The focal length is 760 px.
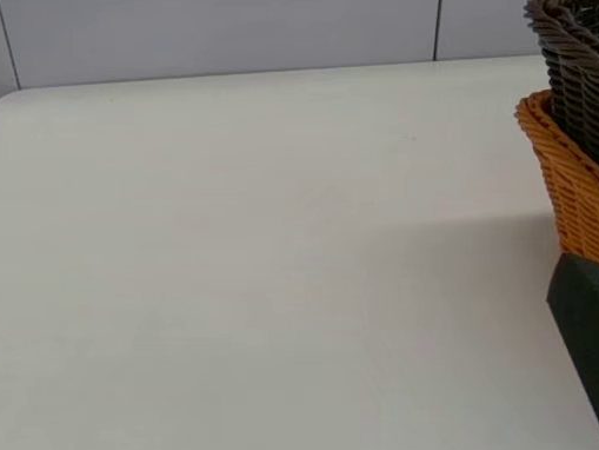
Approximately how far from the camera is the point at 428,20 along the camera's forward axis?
0.71 m

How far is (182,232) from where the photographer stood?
0.51 metres

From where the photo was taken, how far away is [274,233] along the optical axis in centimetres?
50.7

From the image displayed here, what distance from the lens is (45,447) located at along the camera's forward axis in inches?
14.00

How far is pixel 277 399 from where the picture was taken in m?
0.38

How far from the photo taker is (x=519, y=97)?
26.26 inches

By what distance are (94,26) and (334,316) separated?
39.2 centimetres

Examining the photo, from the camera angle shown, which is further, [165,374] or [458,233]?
[458,233]

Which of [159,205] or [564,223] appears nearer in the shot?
[564,223]

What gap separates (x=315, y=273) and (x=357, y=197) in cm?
9.1

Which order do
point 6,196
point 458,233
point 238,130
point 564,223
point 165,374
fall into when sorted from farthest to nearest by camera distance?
point 238,130 > point 6,196 > point 458,233 > point 564,223 > point 165,374

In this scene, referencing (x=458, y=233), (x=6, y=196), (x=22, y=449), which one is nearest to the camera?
(x=22, y=449)

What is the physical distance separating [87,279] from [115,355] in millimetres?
74

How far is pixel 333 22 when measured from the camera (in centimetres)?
69.9

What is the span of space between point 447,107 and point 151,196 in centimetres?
26.2

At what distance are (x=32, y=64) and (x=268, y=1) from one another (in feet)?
0.73

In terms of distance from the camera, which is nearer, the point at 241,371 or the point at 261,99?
the point at 241,371

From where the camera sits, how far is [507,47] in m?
0.73

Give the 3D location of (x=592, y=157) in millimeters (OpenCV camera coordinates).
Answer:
(152, -34, 421)

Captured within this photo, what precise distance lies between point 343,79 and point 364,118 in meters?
0.08

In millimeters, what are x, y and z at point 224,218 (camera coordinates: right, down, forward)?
(-53, -4, 521)

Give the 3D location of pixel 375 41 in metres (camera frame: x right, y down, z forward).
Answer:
(0.066, -0.162, 0.713)

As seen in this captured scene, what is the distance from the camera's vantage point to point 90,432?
1.192ft
